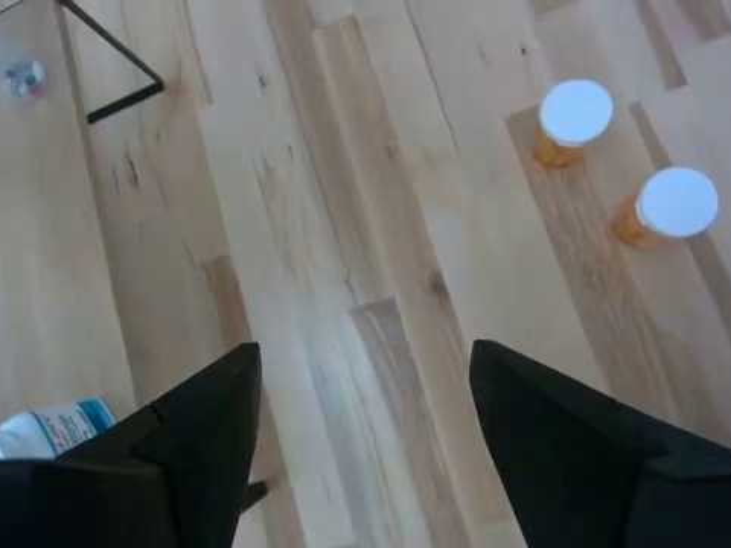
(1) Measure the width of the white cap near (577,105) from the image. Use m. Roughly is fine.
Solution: 0.05
